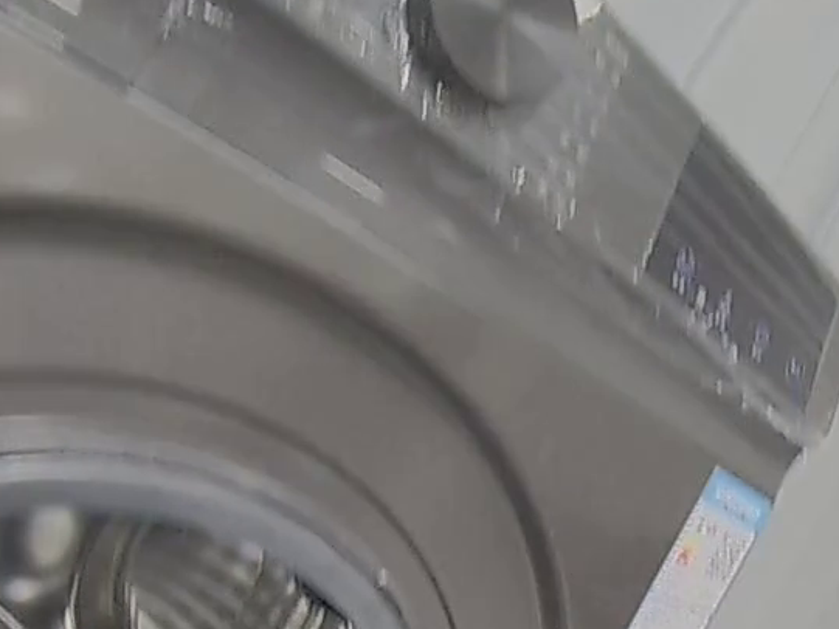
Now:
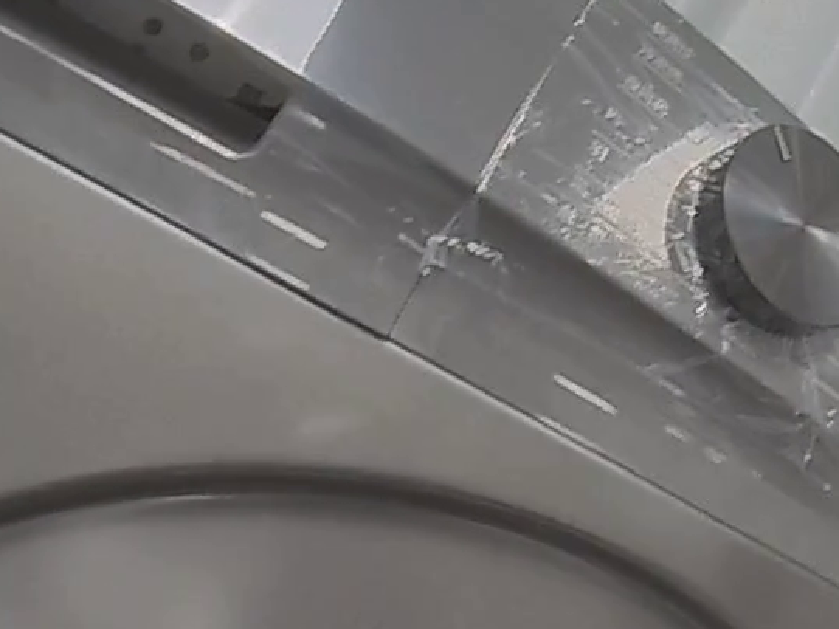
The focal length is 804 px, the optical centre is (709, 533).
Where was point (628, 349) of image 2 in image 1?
[339, 110]
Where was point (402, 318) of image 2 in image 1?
[143, 74]
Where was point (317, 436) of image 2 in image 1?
[65, 174]
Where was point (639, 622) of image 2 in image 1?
[346, 352]
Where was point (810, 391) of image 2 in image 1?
[501, 157]
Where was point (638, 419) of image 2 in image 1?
[346, 170]
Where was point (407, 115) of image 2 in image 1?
out of view
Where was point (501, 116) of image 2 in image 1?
out of view
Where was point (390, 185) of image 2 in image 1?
out of view
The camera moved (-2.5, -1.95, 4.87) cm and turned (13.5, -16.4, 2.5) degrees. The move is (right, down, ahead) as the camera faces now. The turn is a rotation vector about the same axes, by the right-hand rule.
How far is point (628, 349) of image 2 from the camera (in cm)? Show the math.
Same point in image 1: (339, 110)
Lens distortion: too large to triangulate
Estimated depth ≈ 20.6 cm
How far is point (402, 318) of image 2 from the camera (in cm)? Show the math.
Same point in image 1: (143, 74)
Lens distortion: too large to triangulate
Estimated depth ≈ 17.7 cm
